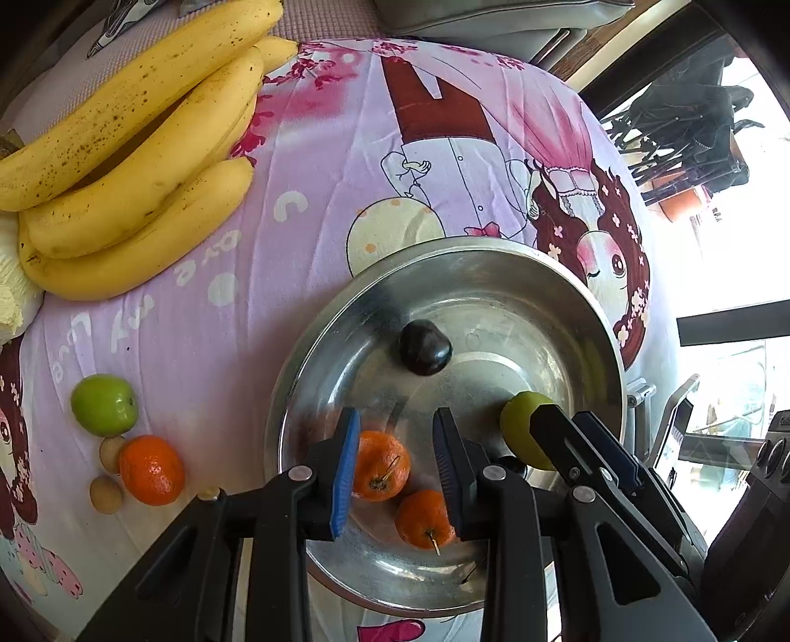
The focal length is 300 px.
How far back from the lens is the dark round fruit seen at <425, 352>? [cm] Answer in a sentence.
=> The range from the camera to the dark round fruit seen at <425, 352> is 15.3 cm.
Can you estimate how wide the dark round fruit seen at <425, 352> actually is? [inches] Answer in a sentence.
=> The width of the dark round fruit seen at <425, 352> is 1.2 in.
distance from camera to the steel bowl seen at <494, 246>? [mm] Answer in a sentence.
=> Seen from the camera, the steel bowl seen at <494, 246> lies at a depth of 149 mm.
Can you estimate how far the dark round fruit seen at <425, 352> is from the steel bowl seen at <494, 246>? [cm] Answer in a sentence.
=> A string stretched from the steel bowl seen at <494, 246> to the dark round fruit seen at <425, 352> would measure 6.7 cm.
